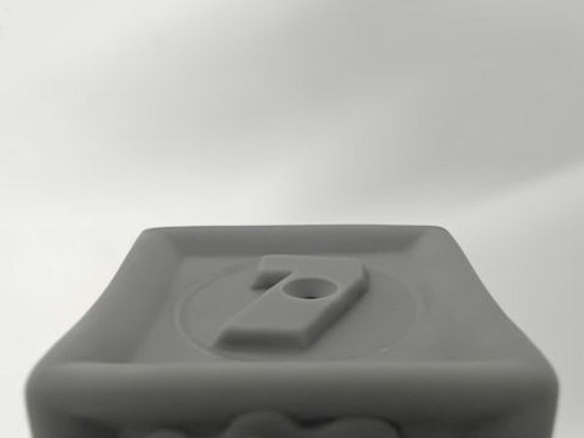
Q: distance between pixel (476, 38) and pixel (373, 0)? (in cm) 3.9
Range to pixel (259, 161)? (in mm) 234
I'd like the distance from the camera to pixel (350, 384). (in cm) 6.8
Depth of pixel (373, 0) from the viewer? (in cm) 21.8
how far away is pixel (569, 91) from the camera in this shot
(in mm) 223
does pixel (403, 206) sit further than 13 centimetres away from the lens yes
